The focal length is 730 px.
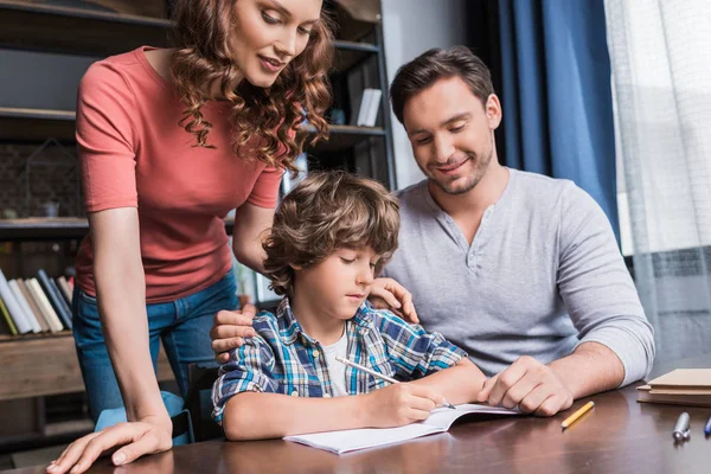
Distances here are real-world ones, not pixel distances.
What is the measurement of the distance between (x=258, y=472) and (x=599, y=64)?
7.14ft

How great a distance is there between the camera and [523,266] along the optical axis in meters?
1.49

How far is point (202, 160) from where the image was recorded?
1353 mm

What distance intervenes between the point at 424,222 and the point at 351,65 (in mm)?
2092

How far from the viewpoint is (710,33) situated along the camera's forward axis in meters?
2.13

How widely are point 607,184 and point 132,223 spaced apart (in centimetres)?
185

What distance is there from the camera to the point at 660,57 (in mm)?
2318

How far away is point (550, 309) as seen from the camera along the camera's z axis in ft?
4.87

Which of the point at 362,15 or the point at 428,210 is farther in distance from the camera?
the point at 362,15

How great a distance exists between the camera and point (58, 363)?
278 centimetres

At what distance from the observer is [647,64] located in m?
2.35

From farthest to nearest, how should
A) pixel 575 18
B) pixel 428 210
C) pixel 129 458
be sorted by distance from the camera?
pixel 575 18 > pixel 428 210 > pixel 129 458

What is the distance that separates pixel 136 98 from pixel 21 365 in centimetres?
186

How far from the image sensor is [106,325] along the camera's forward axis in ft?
3.49

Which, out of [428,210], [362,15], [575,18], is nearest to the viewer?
[428,210]

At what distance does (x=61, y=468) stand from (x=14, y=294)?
2.29m

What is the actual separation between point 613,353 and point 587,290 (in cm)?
22

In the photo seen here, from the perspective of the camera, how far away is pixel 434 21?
3.39 meters

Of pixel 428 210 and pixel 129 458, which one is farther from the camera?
pixel 428 210

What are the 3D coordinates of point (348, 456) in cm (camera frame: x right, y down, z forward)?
(-1, 24, 80)

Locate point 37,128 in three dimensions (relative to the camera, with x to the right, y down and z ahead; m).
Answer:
(-1.33, -0.45, 3.03)

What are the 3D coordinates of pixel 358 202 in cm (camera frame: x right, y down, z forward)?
(1, -6, 125)

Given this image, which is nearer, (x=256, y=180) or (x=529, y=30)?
(x=256, y=180)
